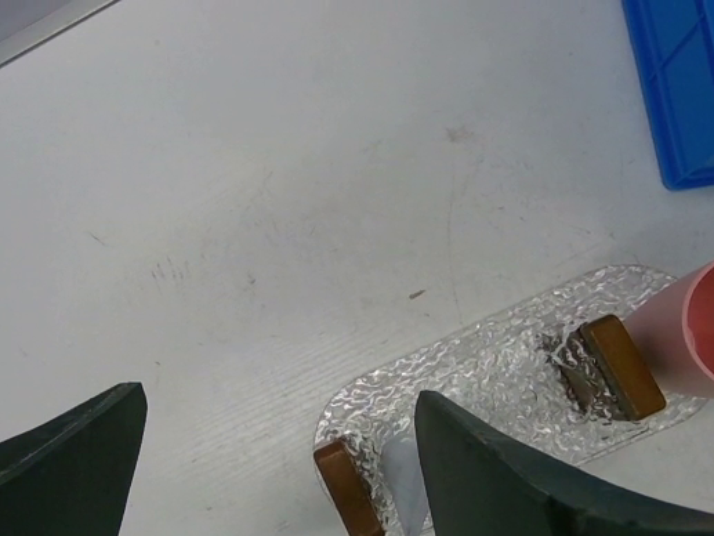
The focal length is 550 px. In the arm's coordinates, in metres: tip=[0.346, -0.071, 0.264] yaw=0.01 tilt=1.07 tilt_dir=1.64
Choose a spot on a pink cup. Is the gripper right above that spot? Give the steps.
Pink cup: at (682, 337)
Spot straight below the gripper: (333, 424)
Error right in the image ≈ 0.184 m
Error up in the image ≈ 0.041 m
Image right, in the arm's axes = (cos(yaw), sin(yaw)) = (cos(0.01), sin(0.01)) = (1.000, 0.010)
Image up, in the arm's axes = (-sin(yaw), cos(yaw)) = (-0.010, 1.000)
Move = error right × image right + error up × image up = 0.184 × (1.000, 0.010) + 0.041 × (-0.010, 1.000) = (0.184, 0.043) m
New position = tip + move = (0.346, -0.071) + (0.184, 0.043) = (0.530, -0.028) m
Length of the move = √(0.184² + 0.043²) = 0.189 m
Lined up (within 0.02 m)? 0.189 ≥ 0.02, so no
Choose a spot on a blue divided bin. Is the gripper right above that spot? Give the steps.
Blue divided bin: at (687, 40)
Spot straight below the gripper: (333, 424)
Error right in the image ≈ 0.233 m
Error up in the image ≈ 0.244 m
Image right, in the arm's axes = (cos(yaw), sin(yaw)) = (cos(0.01), sin(0.01)) = (1.000, 0.010)
Image up, in the arm's axes = (-sin(yaw), cos(yaw)) = (-0.010, 1.000)
Move = error right × image right + error up × image up = 0.233 × (1.000, 0.010) + 0.244 × (-0.010, 1.000) = (0.231, 0.246) m
New position = tip + move = (0.346, -0.071) + (0.231, 0.246) = (0.577, 0.175) m
Length of the move = √(0.231² + 0.246²) = 0.337 m
Lined up (within 0.02 m)? 0.337 ≥ 0.02, so no
